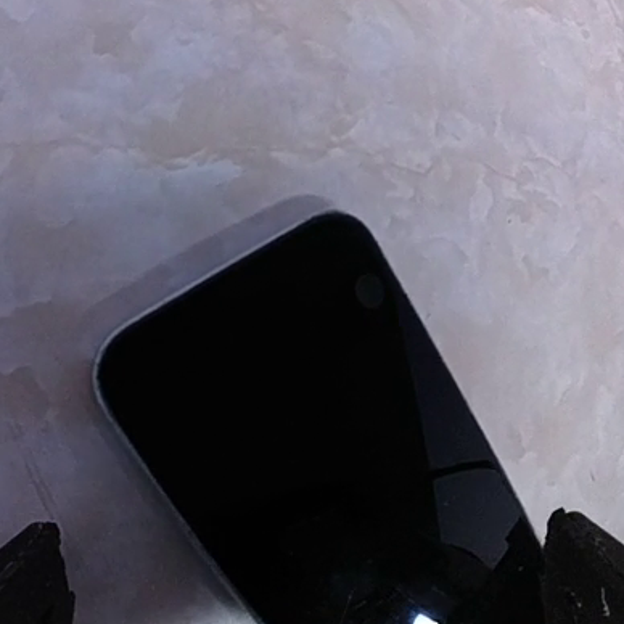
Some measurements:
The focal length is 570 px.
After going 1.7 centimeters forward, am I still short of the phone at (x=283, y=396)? yes
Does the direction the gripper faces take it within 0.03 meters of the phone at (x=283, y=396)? yes
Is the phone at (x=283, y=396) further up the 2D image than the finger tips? yes
